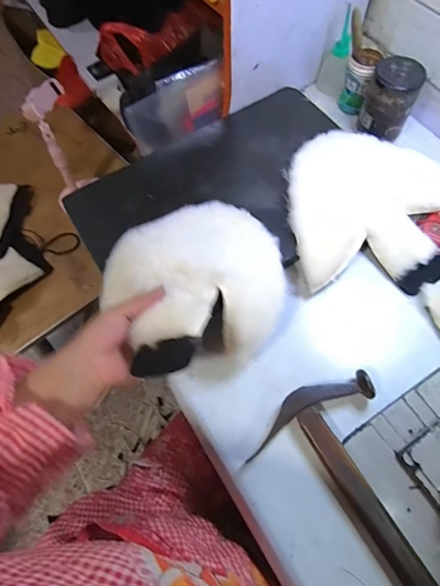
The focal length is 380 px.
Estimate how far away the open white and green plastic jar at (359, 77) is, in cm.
56.3
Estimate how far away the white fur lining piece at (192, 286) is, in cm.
40.6
